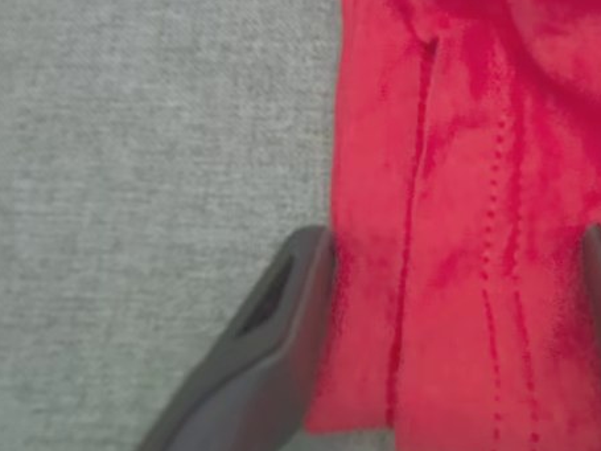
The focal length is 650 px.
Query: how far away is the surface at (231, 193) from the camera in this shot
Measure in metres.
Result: The depth is 0.109 m.
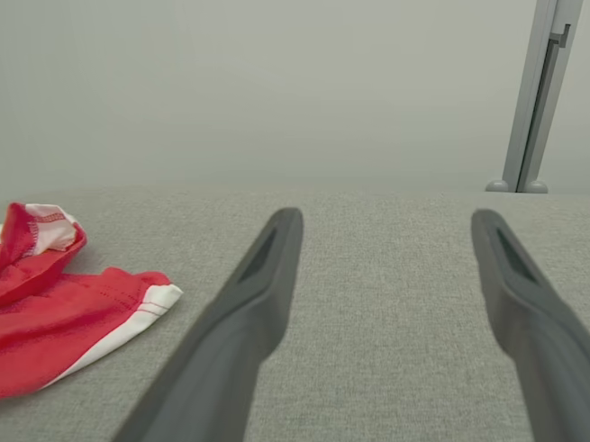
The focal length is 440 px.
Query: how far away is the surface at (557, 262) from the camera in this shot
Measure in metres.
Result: The depth is 0.301 m.
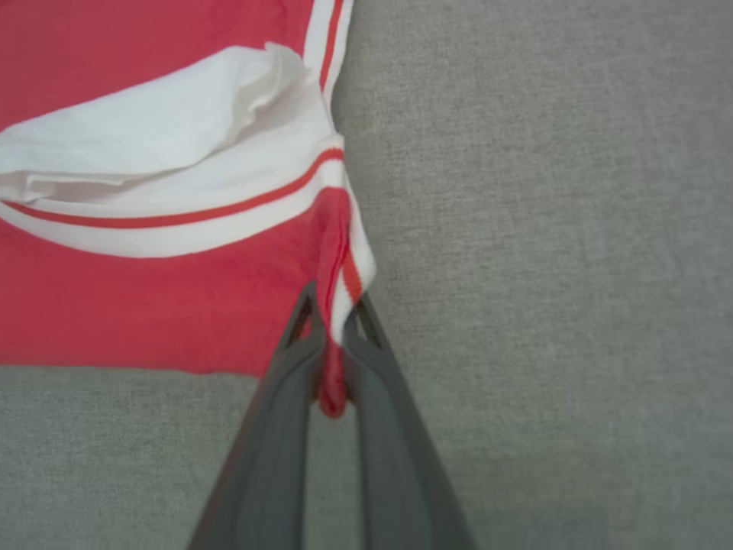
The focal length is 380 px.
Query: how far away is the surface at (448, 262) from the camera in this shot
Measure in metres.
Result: The depth is 0.134 m.
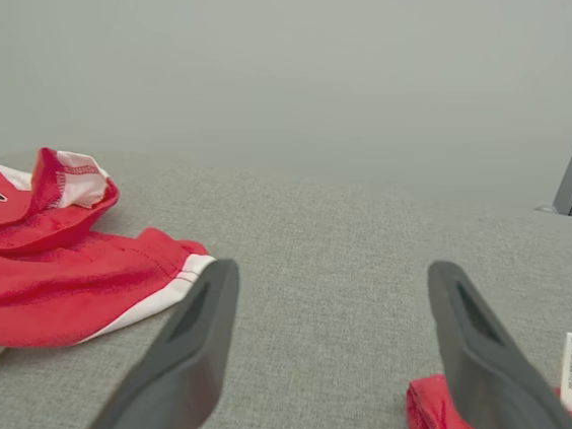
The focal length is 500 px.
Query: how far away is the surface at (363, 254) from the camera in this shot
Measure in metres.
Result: The depth is 0.319 m.
